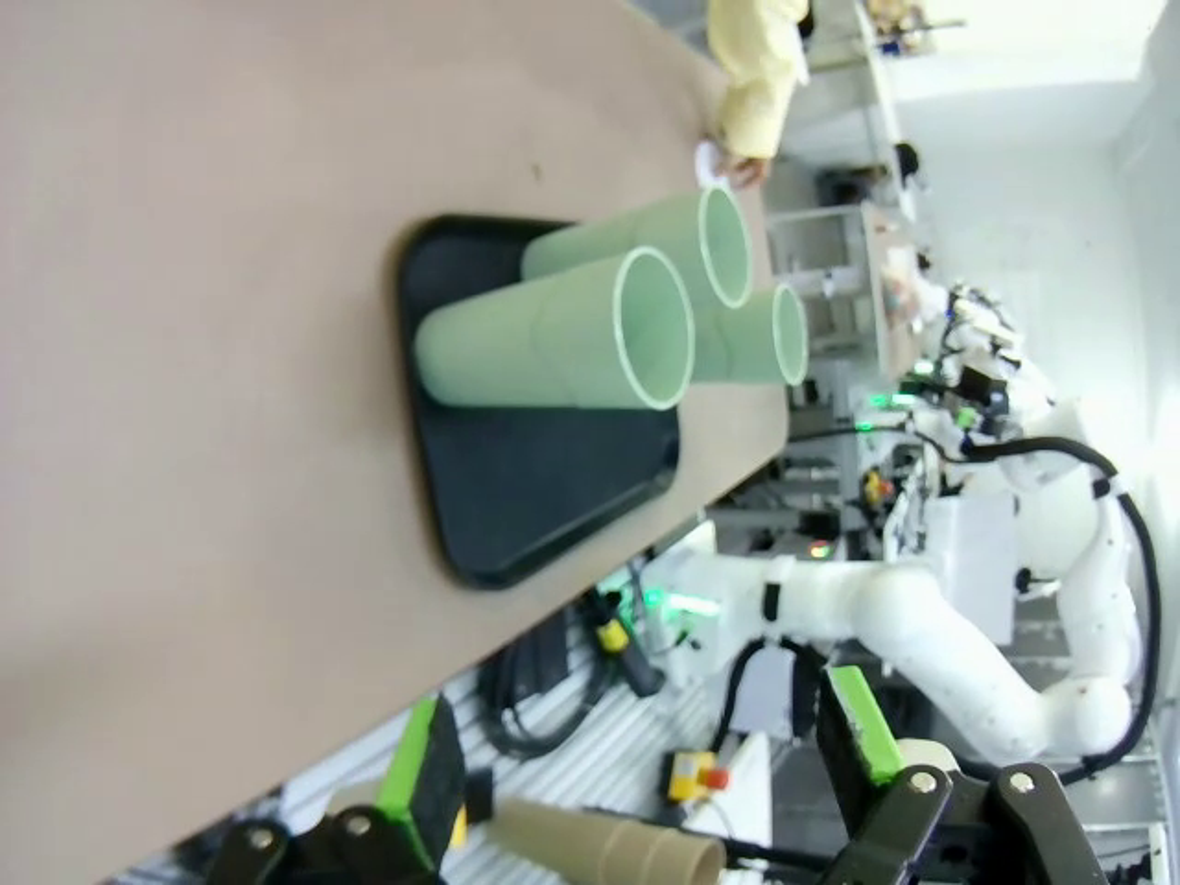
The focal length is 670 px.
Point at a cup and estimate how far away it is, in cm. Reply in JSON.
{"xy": [592, 336], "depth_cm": 32.7}
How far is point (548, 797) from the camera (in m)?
0.747
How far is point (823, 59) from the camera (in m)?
3.097
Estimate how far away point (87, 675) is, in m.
0.237
